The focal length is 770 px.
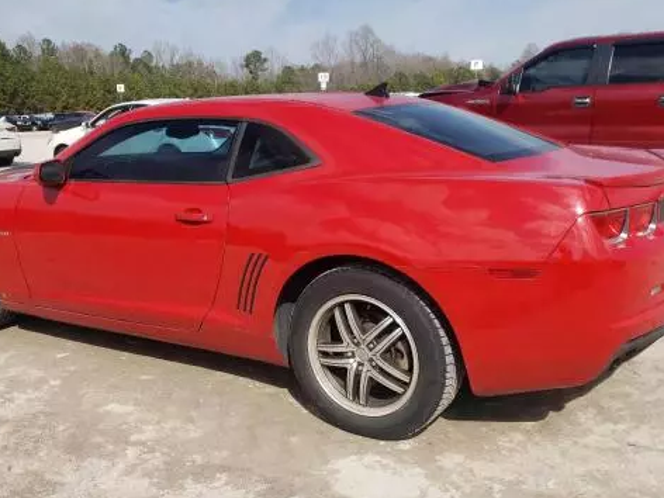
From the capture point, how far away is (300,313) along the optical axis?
317cm

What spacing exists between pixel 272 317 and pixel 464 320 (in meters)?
0.87

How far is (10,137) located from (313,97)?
50.3ft

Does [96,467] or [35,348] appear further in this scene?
[35,348]

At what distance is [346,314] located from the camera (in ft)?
10.2

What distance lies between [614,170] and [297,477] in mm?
1696

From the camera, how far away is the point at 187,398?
3.55m

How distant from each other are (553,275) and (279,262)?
111cm

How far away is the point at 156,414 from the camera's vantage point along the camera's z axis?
3.40 m

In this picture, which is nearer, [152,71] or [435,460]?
[435,460]

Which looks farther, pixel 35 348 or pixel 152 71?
pixel 152 71

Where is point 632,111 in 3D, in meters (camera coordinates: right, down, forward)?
(3.29, -1.50, 8.57)

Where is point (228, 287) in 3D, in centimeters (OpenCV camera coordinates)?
(-45, 17, 335)

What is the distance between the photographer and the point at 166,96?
5475 cm

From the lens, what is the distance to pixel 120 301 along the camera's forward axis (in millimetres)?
3723

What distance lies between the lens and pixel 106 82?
55.9 meters

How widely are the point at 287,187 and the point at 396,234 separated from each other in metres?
0.57

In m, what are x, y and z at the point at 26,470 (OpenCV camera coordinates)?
(-1.19, 0.86, 2.90)

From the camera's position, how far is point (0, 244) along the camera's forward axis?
4180mm

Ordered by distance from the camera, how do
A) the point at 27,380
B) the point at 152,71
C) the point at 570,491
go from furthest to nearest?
the point at 152,71, the point at 27,380, the point at 570,491

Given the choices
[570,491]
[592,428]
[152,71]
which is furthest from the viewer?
[152,71]

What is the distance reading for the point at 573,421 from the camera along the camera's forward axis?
3227 mm

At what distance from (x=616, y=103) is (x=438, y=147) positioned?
6.24 metres
